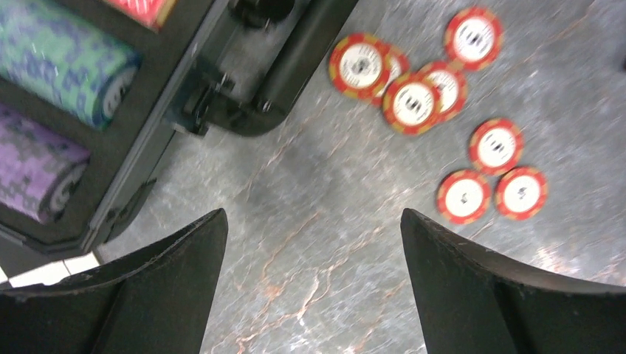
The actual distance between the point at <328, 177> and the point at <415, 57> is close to 9.8cm.
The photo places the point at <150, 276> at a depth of 8.0cm.
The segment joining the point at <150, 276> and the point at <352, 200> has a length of 15.8cm.
